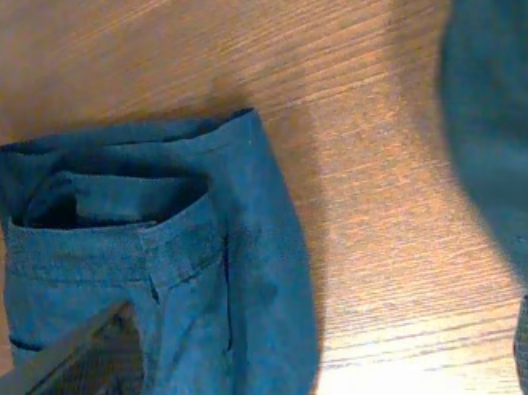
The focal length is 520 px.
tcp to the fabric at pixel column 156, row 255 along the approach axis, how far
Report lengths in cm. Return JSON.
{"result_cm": 17.0}

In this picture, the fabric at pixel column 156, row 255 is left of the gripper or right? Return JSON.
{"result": "left"}

